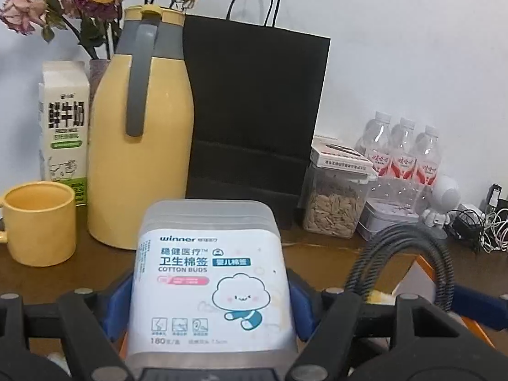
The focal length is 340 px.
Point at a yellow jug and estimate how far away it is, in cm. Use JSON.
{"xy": [142, 113], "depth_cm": 36.3}
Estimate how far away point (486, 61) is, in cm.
55.9
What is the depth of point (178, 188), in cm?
45.6
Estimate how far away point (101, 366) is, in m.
0.062
